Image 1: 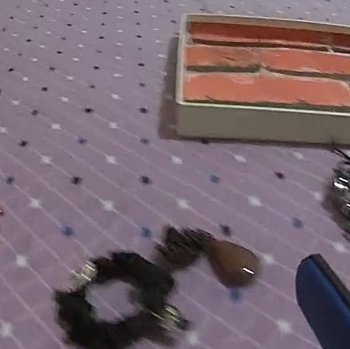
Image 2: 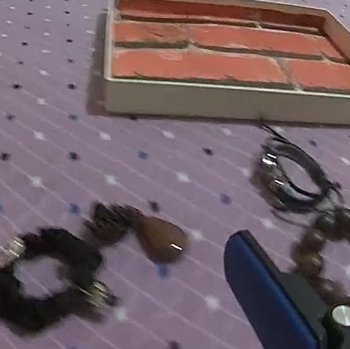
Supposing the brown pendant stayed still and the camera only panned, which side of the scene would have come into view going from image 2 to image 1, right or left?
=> left
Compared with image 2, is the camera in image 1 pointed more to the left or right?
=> left
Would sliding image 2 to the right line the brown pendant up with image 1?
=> yes
